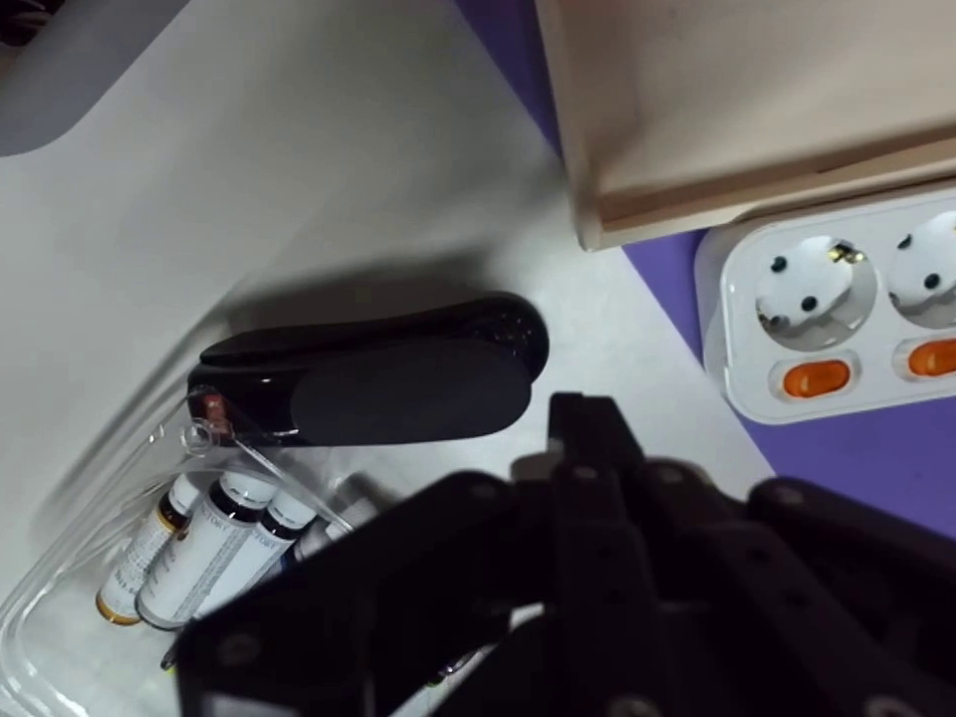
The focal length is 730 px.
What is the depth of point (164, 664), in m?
0.080
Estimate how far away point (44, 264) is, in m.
0.295
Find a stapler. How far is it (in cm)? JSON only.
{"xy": [372, 383], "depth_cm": 24.3}
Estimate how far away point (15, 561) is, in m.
0.338
